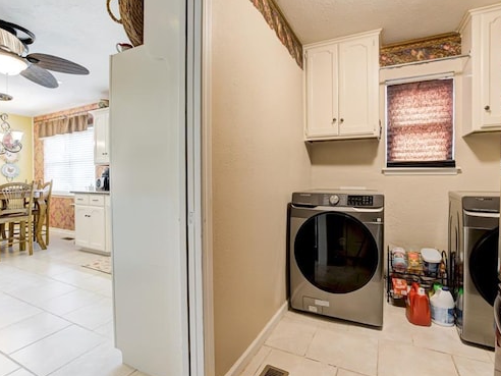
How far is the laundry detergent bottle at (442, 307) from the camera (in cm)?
184.0
